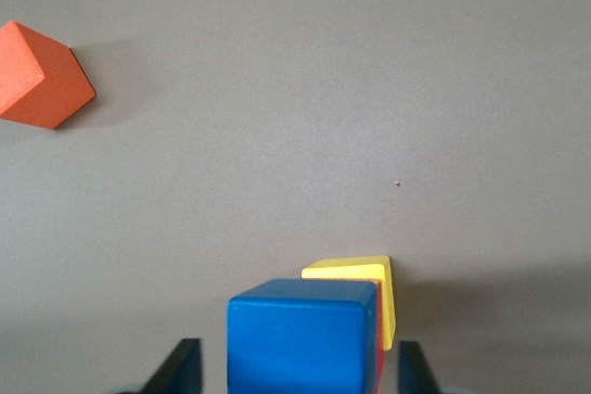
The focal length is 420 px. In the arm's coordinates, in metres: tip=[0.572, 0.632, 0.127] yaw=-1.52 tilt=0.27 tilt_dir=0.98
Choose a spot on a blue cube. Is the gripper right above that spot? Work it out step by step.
Blue cube: pixel (299, 360)
Spot straight below the gripper: (303, 358)
Gap right in the image ≈ 0.005 m
Gap up in the image ≈ 0.007 m
Image right, in the arm's axes = (cos(yaw), sin(yaw)) = (cos(-1.52), sin(-1.52)) = (0.051, -0.999)
Image up, in the arm's axes = (-sin(yaw), cos(yaw)) = (0.999, 0.051)
Move = gap right × image right + gap up × image up = 0.005 × (0.051, -0.999) + 0.007 × (0.999, 0.051) = (0.007, -0.005) m
New position = tip + move = (0.572, 0.632) + (0.007, -0.005) = (0.579, 0.627) m
Distance to move = √(0.007² + (-0.005)²) = 0.009 m
Lined up (within 0.02 m)? 0.009 < 0.02, so yes
